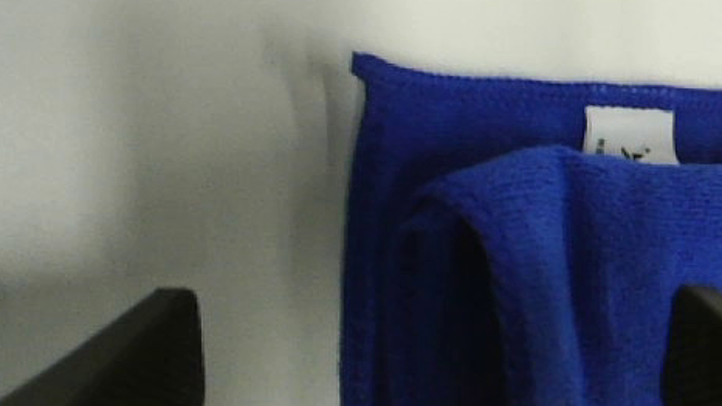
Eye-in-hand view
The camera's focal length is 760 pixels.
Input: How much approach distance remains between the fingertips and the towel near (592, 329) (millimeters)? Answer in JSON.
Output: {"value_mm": 25}
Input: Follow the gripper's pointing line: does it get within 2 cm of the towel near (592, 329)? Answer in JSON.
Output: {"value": false}
